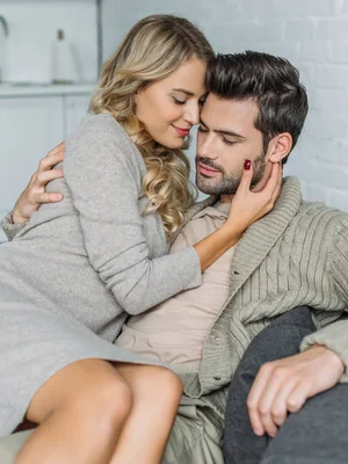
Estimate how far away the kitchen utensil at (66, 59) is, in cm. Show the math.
Edge pixels: (62, 28), (61, 83)
True span ≈ 32.6 cm
Span in the image = sqrt((62 - 61)^2 + (83 - 28)^2) = 55 px
Focal length ≈ 930 px
Depth = focal length * true span / span in the image = 930 * 32.6 / 55 = 551.2 cm
